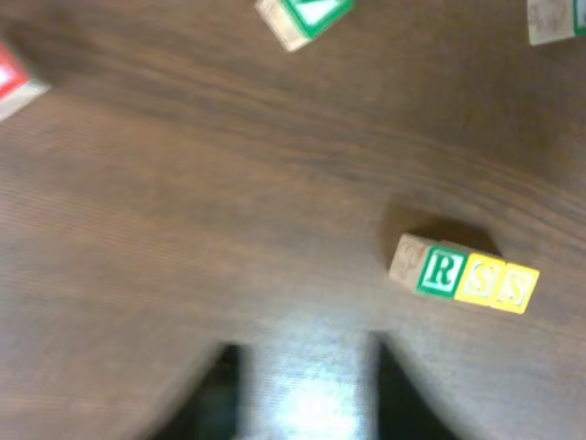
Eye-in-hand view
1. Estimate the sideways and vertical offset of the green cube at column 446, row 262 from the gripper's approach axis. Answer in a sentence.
Shift 92 mm to the right and 54 mm down.
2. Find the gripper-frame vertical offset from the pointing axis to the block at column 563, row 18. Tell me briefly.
About 77 mm up.
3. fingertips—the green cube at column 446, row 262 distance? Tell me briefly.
About 170 mm.
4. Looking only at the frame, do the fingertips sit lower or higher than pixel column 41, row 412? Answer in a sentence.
In the frame, the fingertips appear higher than pixel column 41, row 412.
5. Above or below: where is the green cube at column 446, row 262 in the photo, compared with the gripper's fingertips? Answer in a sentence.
The green cube at column 446, row 262 appears above the gripper's fingertips in the photo.
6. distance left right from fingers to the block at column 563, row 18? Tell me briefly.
From here, 162 mm to the right.
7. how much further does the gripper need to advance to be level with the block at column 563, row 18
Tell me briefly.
193 mm in the pointing direction.
